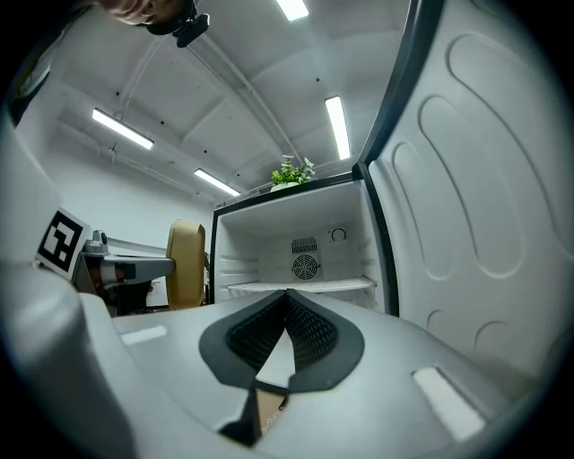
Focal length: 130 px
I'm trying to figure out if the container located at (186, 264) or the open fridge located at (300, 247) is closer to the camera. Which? Closer: the container
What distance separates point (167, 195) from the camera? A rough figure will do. Roughly 279 cm.
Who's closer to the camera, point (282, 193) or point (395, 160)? I'd say point (395, 160).
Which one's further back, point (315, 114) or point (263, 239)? I'd go with point (315, 114).
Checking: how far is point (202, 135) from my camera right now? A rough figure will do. 210 cm from the camera.
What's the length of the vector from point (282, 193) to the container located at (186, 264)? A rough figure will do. About 23 cm, straight-line.
